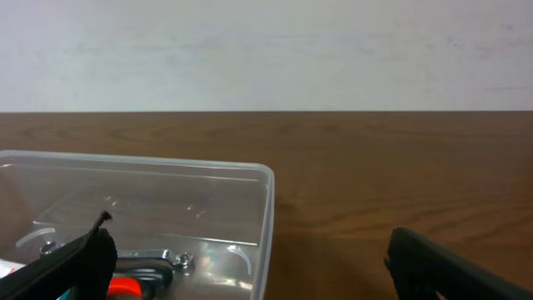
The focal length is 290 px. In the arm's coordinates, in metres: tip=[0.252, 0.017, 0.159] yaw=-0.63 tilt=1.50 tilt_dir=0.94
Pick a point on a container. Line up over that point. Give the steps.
Container: at (190, 206)
Spot straight below the gripper: below the picture
Offset right in the picture ≈ -0.072 m
Offset up in the picture ≈ 0.170 m
Picture right, in the arm's axes = (cos(yaw), sin(yaw)) = (cos(-0.63), sin(-0.63)) = (0.808, -0.589)
Picture up, in the arm's axes = (-sin(yaw), cos(yaw)) = (0.589, 0.808)
Move = offset right * picture right + offset up * picture up = -0.072 * (0.808, -0.589) + 0.170 * (0.589, 0.808) = (0.042, 0.180) m
New position = tip + move = (0.252, 0.017) + (0.042, 0.180) = (0.294, 0.197) m
Distance to move = sqrt(0.042^2 + 0.180^2) = 0.185 m
Already lined up (within 0.02 m)? 0.185 >= 0.02, so no
